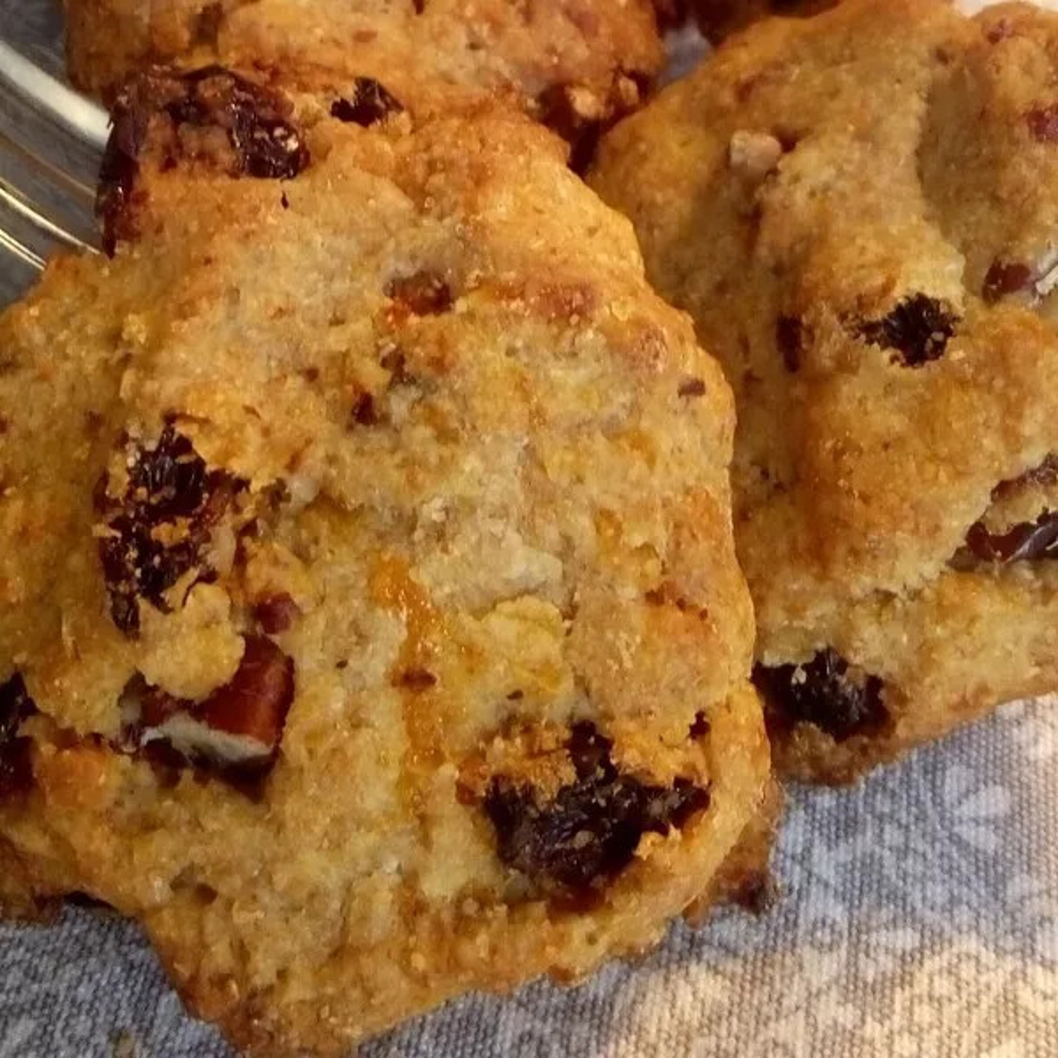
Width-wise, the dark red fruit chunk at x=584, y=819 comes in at 1.2cm.
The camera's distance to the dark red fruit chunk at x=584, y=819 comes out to 17.6cm.
